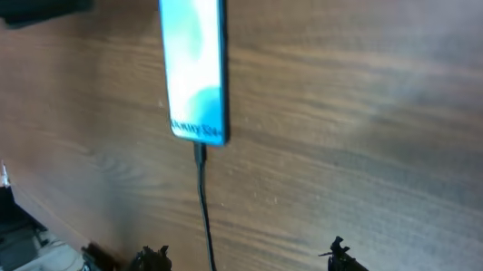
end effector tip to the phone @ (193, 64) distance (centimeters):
22
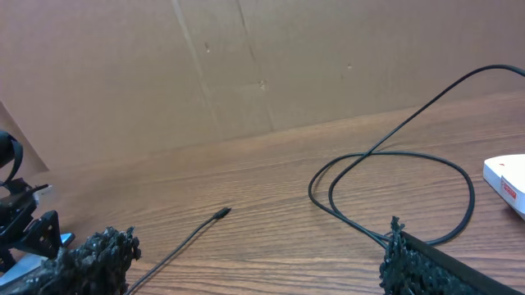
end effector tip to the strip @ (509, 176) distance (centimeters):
33
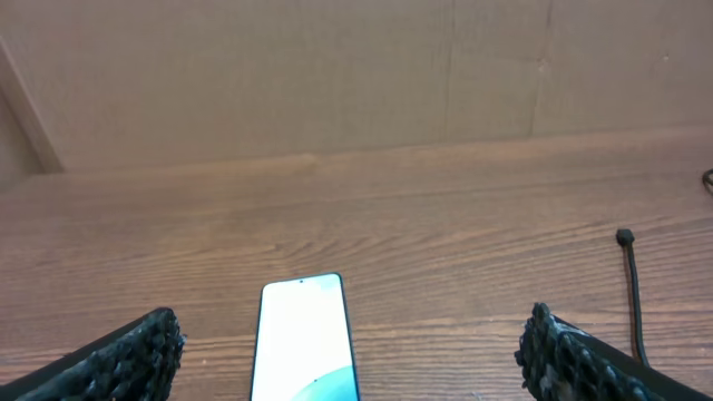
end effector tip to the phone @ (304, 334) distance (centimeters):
21
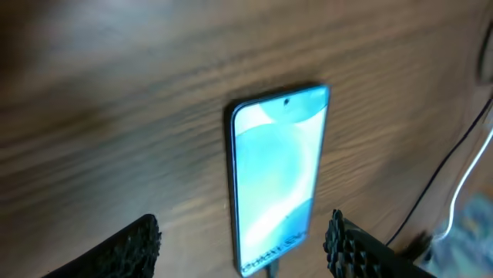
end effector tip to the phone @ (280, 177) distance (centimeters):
9
